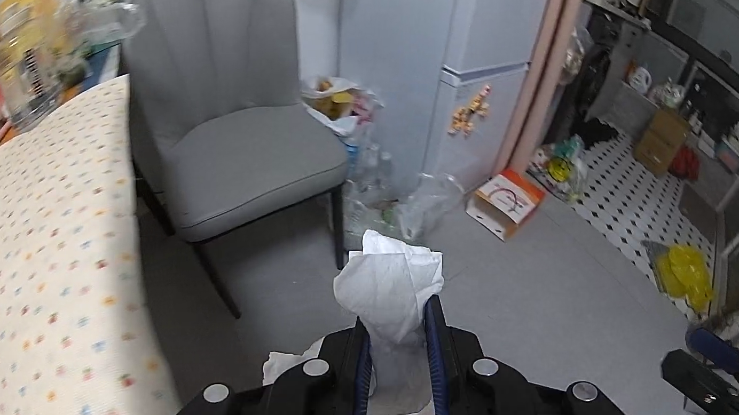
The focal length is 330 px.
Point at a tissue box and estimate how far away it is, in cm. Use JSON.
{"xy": [505, 200], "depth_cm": 119.8}
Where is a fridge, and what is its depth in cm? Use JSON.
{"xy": [443, 7], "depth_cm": 69.9}
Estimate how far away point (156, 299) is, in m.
0.855
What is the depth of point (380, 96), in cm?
105.0
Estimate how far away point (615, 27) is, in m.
1.210
